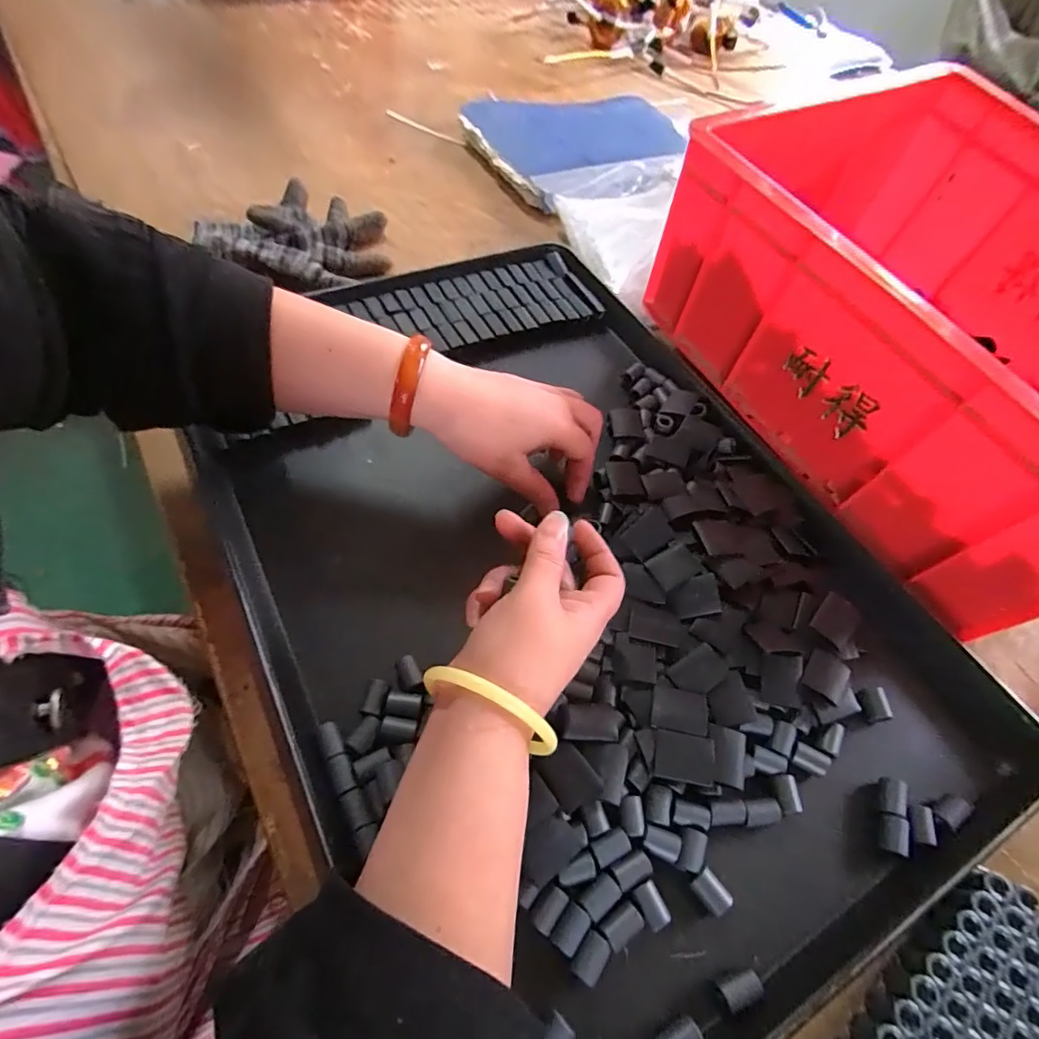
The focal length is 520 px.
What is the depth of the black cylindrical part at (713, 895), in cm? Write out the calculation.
Edges: (696, 875), (726, 912)
Real span ≈ 2.5 cm
Span in pixels = √((726 − 696)² + (912 − 875)²) = 48 px
Depth = focal length × real span ÷ span in pixels = 520 × 2.5 ÷ 48 = 27.1 cm
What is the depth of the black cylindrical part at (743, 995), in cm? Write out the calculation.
Edges: (721, 1001), (761, 980)
Real span ≈ 2.2 cm
Span in pixels = √((761 − 721)² + (1001 − 980)²) = 45 px
Depth = focal length × real span ÷ span in pixels = 520 × 2.2 ÷ 45 = 25.4 cm
